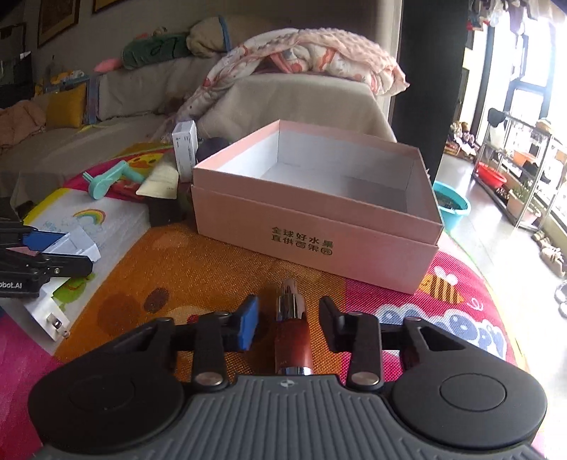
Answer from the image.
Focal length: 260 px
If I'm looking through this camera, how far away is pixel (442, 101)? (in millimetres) roughly 754 millimetres
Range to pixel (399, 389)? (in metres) roughly 0.050 metres
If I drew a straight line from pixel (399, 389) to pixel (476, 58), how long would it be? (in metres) roughly 3.940 metres
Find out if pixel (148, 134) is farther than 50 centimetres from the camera yes
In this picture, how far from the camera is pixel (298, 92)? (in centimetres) roughly 39.2 centimetres
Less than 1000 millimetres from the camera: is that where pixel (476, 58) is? no
